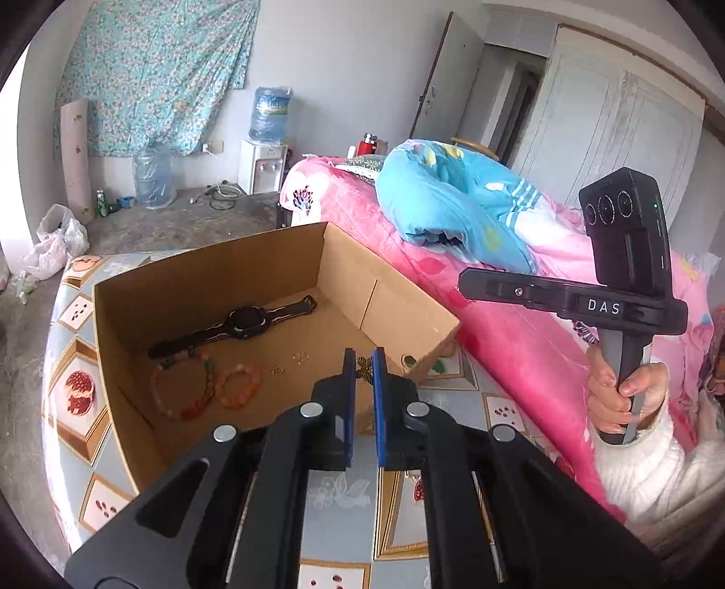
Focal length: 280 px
**For this image, determine the depth of point [502, 197].**
67.0cm

**From the camera's point of view, which is nearer: point [143, 301] or point [172, 150]?**
point [143, 301]

**Determine whether point [229, 449] or point [454, 253] is closer to the camera.**
point [229, 449]

**Guess how far point [257, 214] is from the lens.**
157.0cm

**distance from camera to point [558, 168]?**
180.5cm

**Roughly how far is point [454, 253] from point [143, 301] in the actual scene?**
56.1cm

